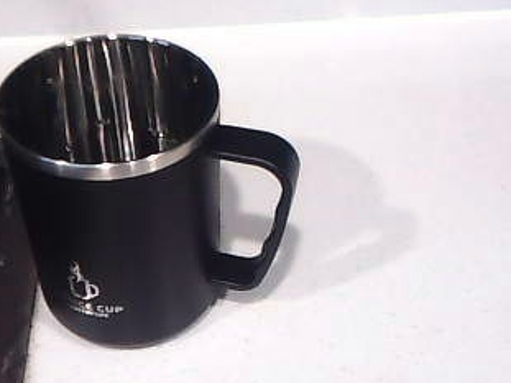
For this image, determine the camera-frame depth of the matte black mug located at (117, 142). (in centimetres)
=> The matte black mug located at (117, 142) sits about 33.3 cm away.
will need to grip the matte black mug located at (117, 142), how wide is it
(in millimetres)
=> Close to 103 mm.
